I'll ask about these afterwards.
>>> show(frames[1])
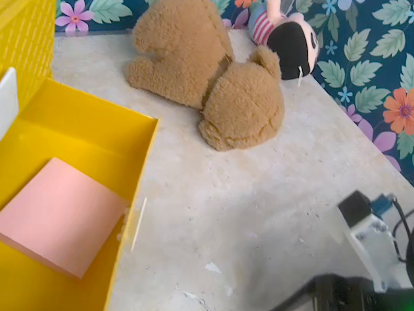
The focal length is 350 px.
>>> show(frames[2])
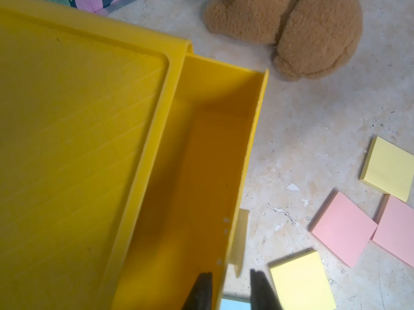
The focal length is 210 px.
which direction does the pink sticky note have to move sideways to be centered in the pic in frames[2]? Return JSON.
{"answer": "left"}

